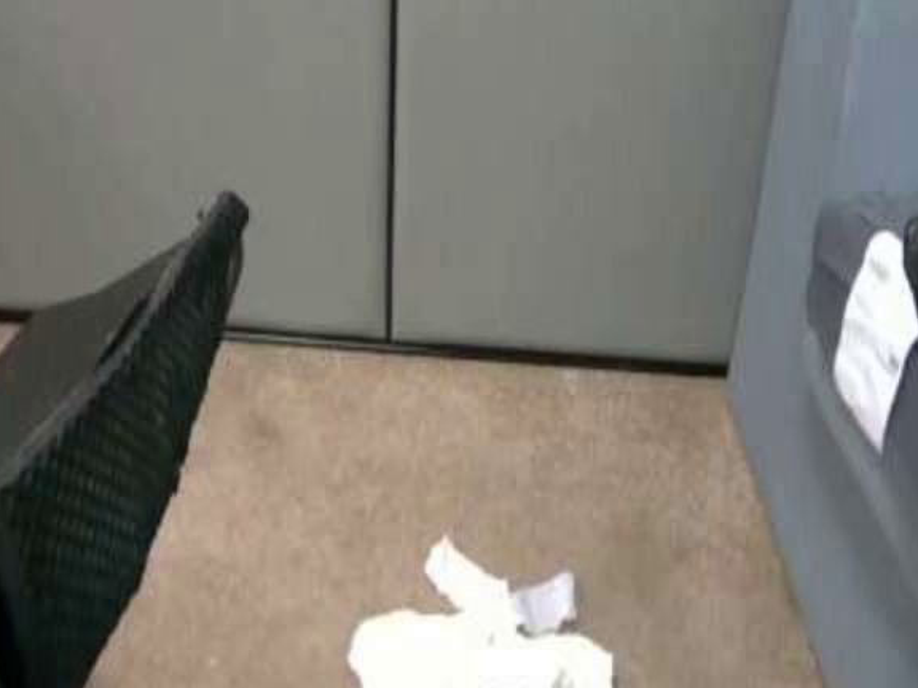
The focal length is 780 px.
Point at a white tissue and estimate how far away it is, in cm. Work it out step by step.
Position in the image: (429, 671)
Edges: (350, 652), (559, 626)
Apparent span = √((559 − 350)² + (652 − 626)²) = 211 px
Actual span ≈ 16.6 cm
Depth = focal length × actual span / apparent span = 780 × 16.6 / 211 = 61.4 cm
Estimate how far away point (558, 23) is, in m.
0.80
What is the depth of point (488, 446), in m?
0.81
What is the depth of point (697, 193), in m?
0.87
